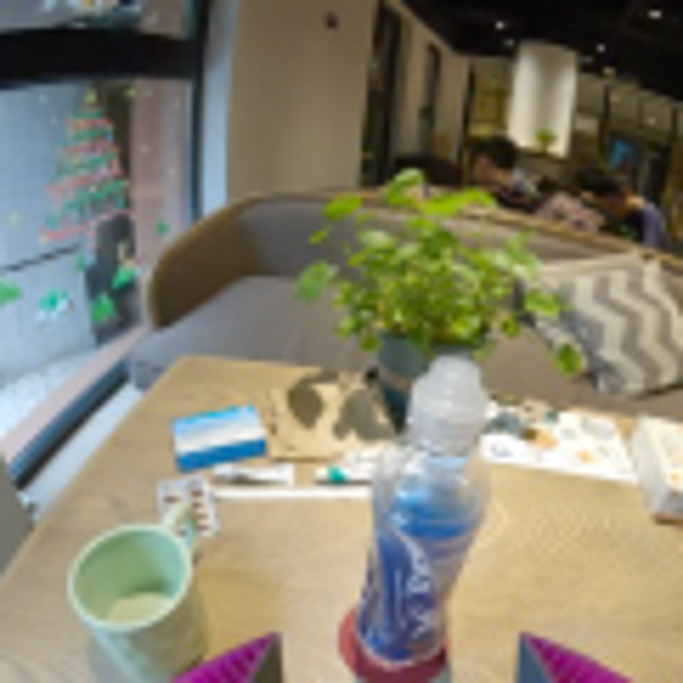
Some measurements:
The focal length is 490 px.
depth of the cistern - No cistern in view
pale green cup position in the image - (132,595)
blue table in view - NO
